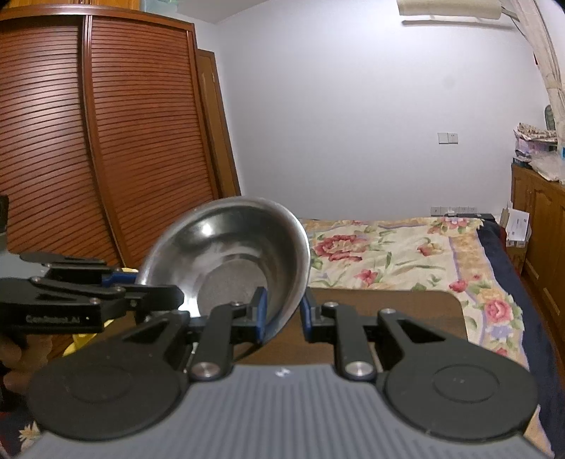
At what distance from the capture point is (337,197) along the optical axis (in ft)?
7.309

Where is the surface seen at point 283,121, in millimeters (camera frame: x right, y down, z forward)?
(-2, -965, 2173)

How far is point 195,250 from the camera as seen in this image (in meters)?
0.191

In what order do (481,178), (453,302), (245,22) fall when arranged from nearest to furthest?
(453,302) < (481,178) < (245,22)

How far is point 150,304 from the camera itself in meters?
0.156

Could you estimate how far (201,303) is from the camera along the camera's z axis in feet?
0.584

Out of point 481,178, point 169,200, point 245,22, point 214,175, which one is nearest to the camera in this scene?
point 169,200

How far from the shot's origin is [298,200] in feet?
7.873

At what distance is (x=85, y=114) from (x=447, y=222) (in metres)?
1.766

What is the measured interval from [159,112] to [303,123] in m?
1.327

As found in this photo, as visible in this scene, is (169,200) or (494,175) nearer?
(169,200)

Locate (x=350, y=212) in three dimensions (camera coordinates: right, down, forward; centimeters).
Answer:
(58.4, -16.0, 222.8)

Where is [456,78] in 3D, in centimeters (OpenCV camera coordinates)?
(133.4, -116.9, 141.9)

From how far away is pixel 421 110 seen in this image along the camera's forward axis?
1.660 metres

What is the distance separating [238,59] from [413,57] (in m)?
1.587

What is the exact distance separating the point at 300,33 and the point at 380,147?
3.989ft

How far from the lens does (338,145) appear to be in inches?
81.03

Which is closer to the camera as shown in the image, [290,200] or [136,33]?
[136,33]

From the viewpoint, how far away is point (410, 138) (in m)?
1.781

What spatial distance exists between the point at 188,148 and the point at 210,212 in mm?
1280

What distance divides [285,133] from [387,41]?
1220mm

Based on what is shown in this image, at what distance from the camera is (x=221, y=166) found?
229.0 cm

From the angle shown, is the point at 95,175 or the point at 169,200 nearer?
the point at 95,175
